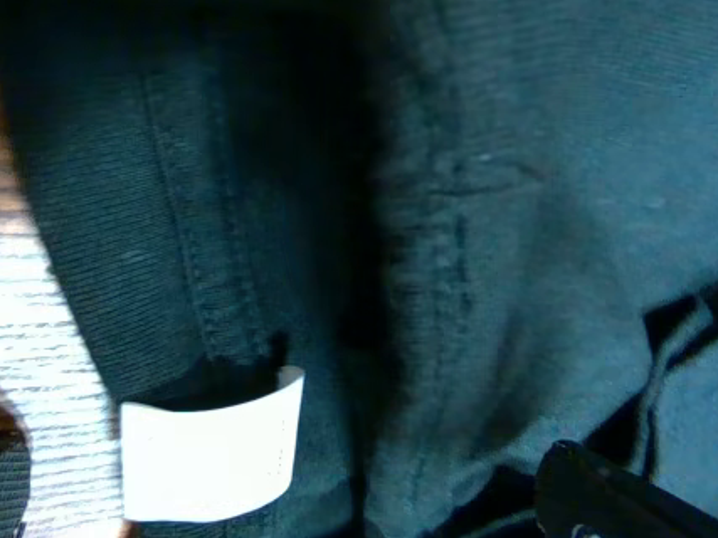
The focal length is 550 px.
tip-to-fabric seen at <404, 167> offset (cm)	2.0 right; 4.8 up; 1.6 forward
left/right shift for the white label seen at <205, 458> (cm)	1.4 left
